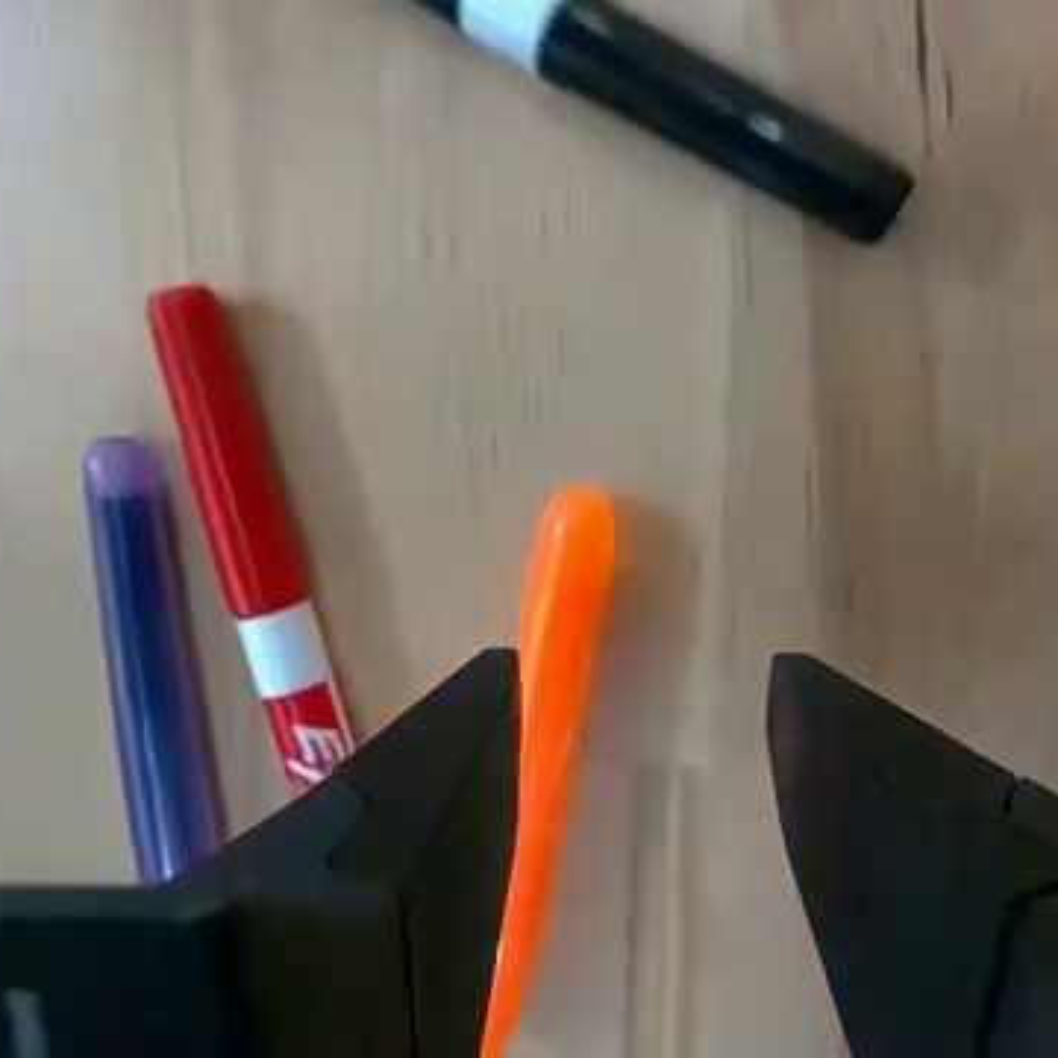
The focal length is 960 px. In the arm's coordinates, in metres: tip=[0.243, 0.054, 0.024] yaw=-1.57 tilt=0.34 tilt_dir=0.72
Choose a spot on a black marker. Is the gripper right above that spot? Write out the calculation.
Black marker: at (686, 104)
Spot straight below the gripper: (685, 665)
Offset right in the image ≈ 0.001 m
Offset up in the image ≈ 0.069 m
Image right, in the arm's axes = (cos(yaw), sin(yaw)) = (cos(-1.57), sin(-1.57)) = (0.001, -1.000)
Image up, in the arm's axes = (-sin(yaw), cos(yaw)) = (1.000, 0.001)
Move = offset right × image right + offset up × image up = 0.001 × (0.001, -1.000) + 0.069 × (1.000, 0.001) = (0.069, -0.001) m
Goal = tip + move = (0.243, 0.054) + (0.069, -0.001) = (0.312, 0.053) m
Length of the move = √(0.069² + (-0.001)²) = 0.069 m
Lined up (within 0.02 m)? 0.069 ≥ 0.02, so no
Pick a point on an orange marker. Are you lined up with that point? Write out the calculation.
Orange marker: at (553, 706)
Spot straight below the gripper: (685, 665)
Offset right in the image ≈ -0.017 m
Offset up in the image ≈ -0.006 m
Image right, in the arm's axes = (cos(yaw), sin(yaw)) = (cos(-1.57), sin(-1.57)) = (0.001, -1.000)
Image up, in the arm's axes = (-sin(yaw), cos(yaw)) = (1.000, 0.001)
Move = offset right × image right + offset up × image up = -0.017 × (0.001, -1.000) + (-0.006) × (1.000, 0.001) = (-0.006, 0.017) m
Goal = tip + move = (0.243, 0.054) + (-0.006, 0.017) = (0.237, 0.071) m
Length of the move = √((-0.006)² + 0.017²) = 0.018 m
Lined up (within 0.02 m)? 0.018 < 0.02, so yes
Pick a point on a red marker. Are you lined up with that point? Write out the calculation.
Red marker: at (239, 512)
Spot straight below the gripper: (685, 665)
Offset right in the image ≈ -0.061 m
Offset up in the image ≈ 0.020 m
Image right, in the arm's axes = (cos(yaw), sin(yaw)) = (cos(-1.57), sin(-1.57)) = (0.001, -1.000)
Image up, in the arm's axes = (-sin(yaw), cos(yaw)) = (1.000, 0.001)
Move = offset right × image right + offset up × image up = -0.061 × (0.001, -1.000) + 0.020 × (1.000, 0.001) = (0.020, 0.061) m
Goal = tip + move = (0.243, 0.054) + (0.020, 0.061) = (0.263, 0.115) m
Length of the move = √(0.020² + 0.061²) = 0.064 m
Lined up (within 0.02 m)? 0.064 ≥ 0.02, so no
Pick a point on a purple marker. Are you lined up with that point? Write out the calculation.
Purple marker: at (151, 630)
Spot straight below the gripper: (685, 665)
Offset right in the image ≈ -0.079 m
Offset up in the image ≈ 0.002 m
Image right, in the arm's axes = (cos(yaw), sin(yaw)) = (cos(-1.57), sin(-1.57)) = (0.001, -1.000)
Image up, in the arm's axes = (-sin(yaw), cos(yaw)) = (1.000, 0.001)
Move = offset right × image right + offset up × image up = -0.079 × (0.001, -1.000) + 0.002 × (1.000, 0.001) = (0.002, 0.079) m
Goal = tip + move = (0.243, 0.054) + (0.002, 0.079) = (0.245, 0.133) m
Length of the move = √(0.002² + 0.079²) = 0.079 m
Lined up (within 0.02 m)? 0.079 ≥ 0.02, so no
